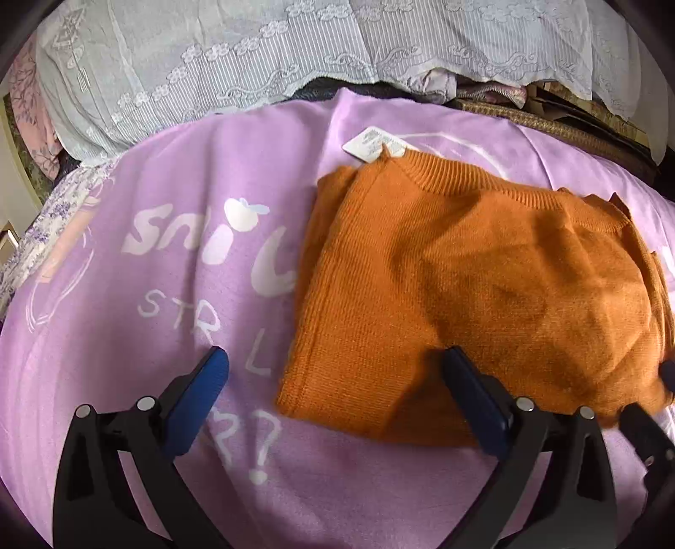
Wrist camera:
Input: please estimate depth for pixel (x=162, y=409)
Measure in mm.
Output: ~62 millimetres
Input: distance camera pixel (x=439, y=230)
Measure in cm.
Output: ~14.5 centimetres
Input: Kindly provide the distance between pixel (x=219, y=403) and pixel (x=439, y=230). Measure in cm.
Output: ~15.0 centimetres
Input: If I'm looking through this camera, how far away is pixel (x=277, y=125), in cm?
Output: ~27.8 centimetres
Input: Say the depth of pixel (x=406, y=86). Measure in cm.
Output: ~35.3 centimetres
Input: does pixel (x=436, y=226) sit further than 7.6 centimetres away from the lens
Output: yep
